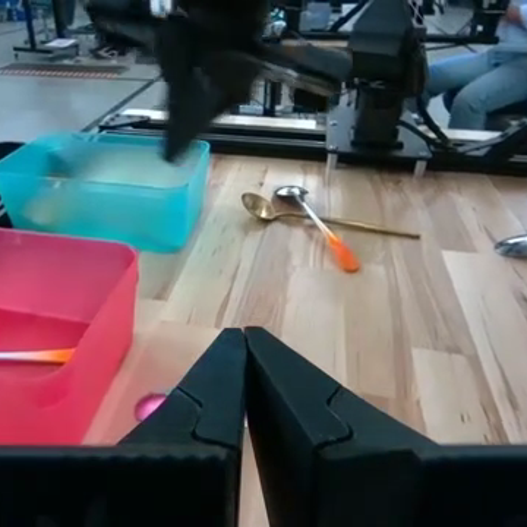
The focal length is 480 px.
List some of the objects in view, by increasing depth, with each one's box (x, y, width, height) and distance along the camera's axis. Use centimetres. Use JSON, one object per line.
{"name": "spoon with orange handle", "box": [275, 186, 85, 86], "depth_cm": 41.5}
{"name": "gold spoon", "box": [242, 192, 178, 47], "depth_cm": 49.2}

